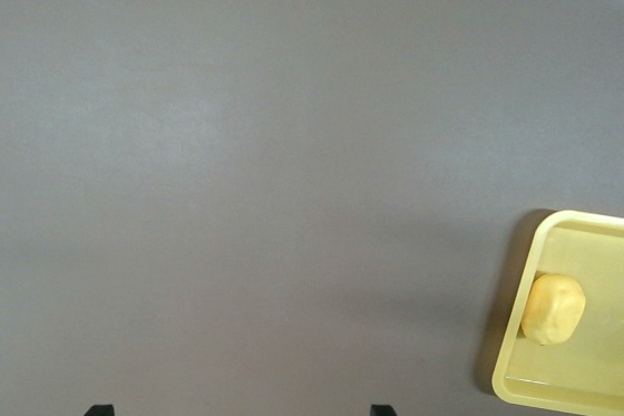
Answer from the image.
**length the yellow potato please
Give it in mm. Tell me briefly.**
The physical length of the yellow potato comes to roughly 90 millimeters.

